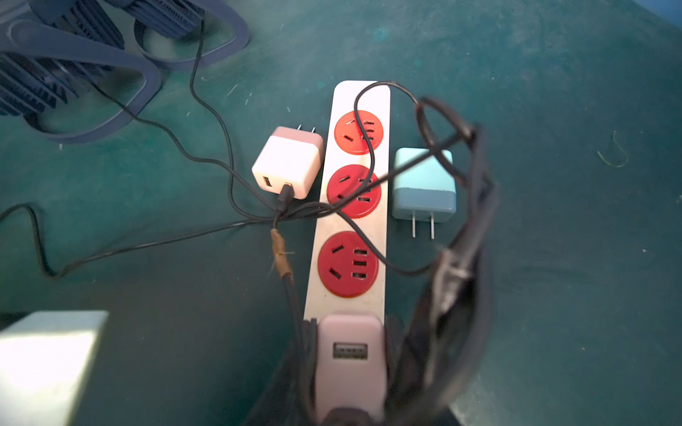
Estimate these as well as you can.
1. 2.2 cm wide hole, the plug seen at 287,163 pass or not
Nope.
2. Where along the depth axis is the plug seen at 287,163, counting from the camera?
Around 17.7 cm.
